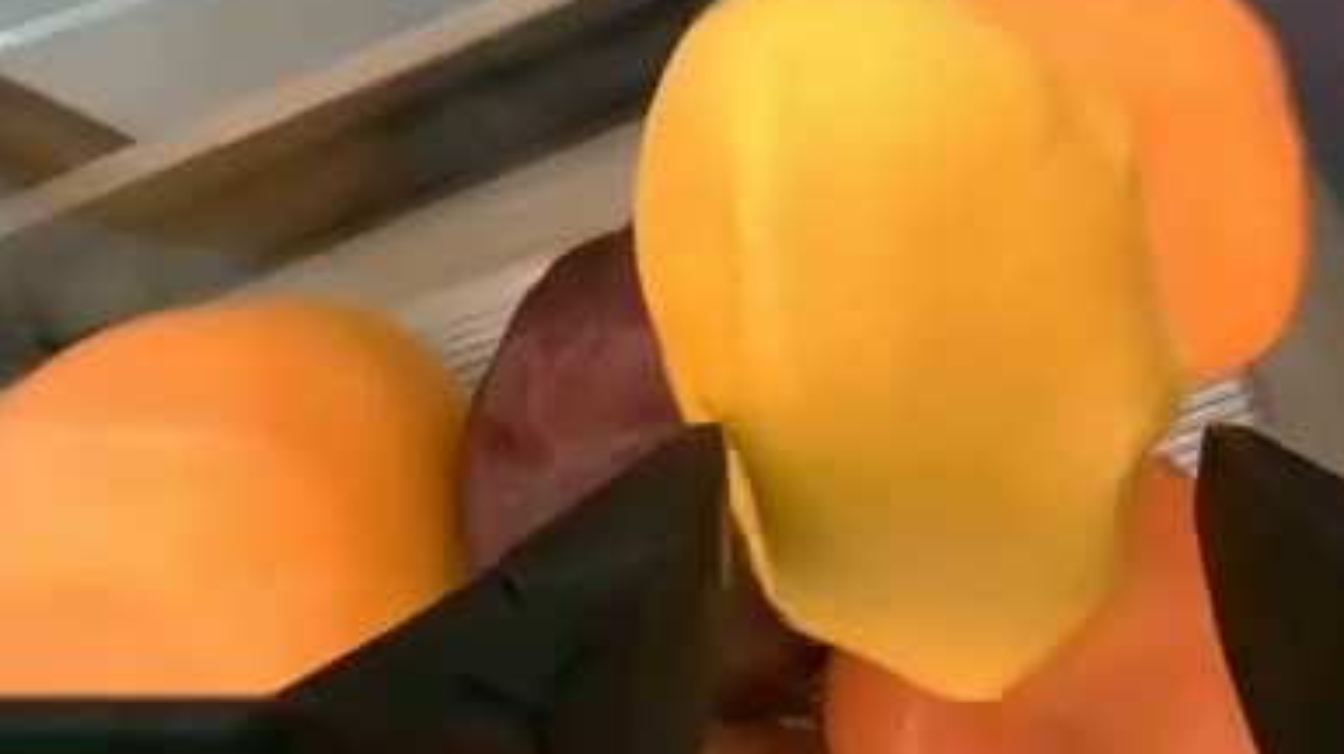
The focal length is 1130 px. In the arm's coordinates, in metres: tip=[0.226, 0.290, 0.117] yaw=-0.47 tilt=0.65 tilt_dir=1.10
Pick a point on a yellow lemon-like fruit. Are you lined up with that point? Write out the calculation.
Yellow lemon-like fruit: at (905, 322)
Where the gripper would land if lowered vertically: (949, 478)
Gap right in the image ≈ -0.005 m
Gap up in the image ≈ 0.012 m
Image right, in the arm's axes = (cos(yaw), sin(yaw)) = (cos(-0.47), sin(-0.47)) = (0.892, -0.453)
Image up, in the arm's axes = (-sin(yaw), cos(yaw)) = (0.453, 0.892)
Move = gap right · image right + gap up · image up = -0.005 · (0.892, -0.453) + 0.012 · (0.453, 0.892) = (0.001, 0.013) m
Target = tip + move = (0.226, 0.290) + (0.001, 0.013) = (0.227, 0.303) m
Length of the move = √(0.001² + 0.013²) = 0.013 m
Lined up (within 0.02 m)? 0.013 < 0.02, so yes
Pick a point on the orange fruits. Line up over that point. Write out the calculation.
Orange fruits: at (190, 497)
Where the gripper would land if lowered vertically: (949, 478)
Gap right in the image ≈ -0.098 m
Gap up in the image ≈ 0.002 m
Image right, in the arm's axes = (cos(yaw), sin(yaw)) = (cos(-0.47), sin(-0.47)) = (0.892, -0.453)
Image up, in the arm's axes = (-sin(yaw), cos(yaw)) = (0.453, 0.892)
Move = gap right · image right + gap up · image up = -0.098 · (0.892, -0.453) + 0.002 · (0.453, 0.892) = (-0.087, 0.046) m
Target = tip + move = (0.226, 0.290) + (-0.087, 0.046) = (0.139, 0.336) m
Length of the move = √((-0.087)² + 0.046²) = 0.098 m
Lined up to begin with (within 0.02 m)? 0.098 ≥ 0.02, so no
